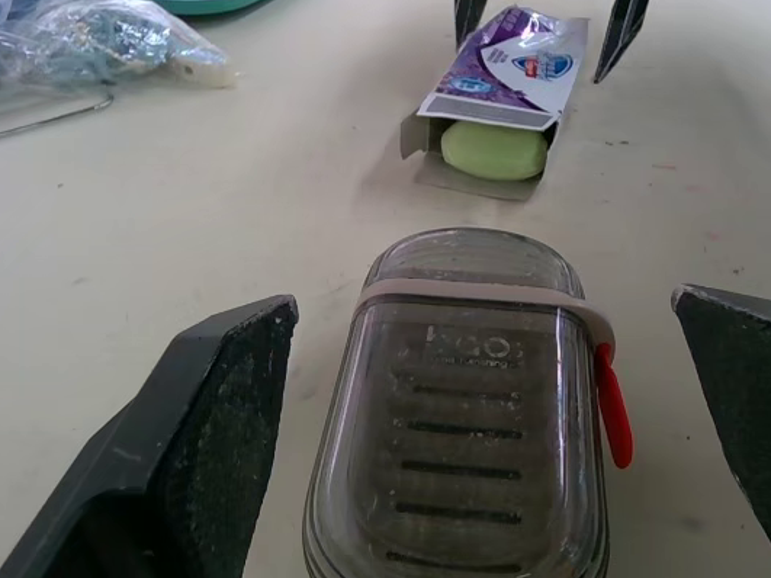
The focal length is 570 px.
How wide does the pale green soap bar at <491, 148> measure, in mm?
24mm

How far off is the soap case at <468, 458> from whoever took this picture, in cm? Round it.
11cm

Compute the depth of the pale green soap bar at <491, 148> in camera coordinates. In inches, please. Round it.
10in

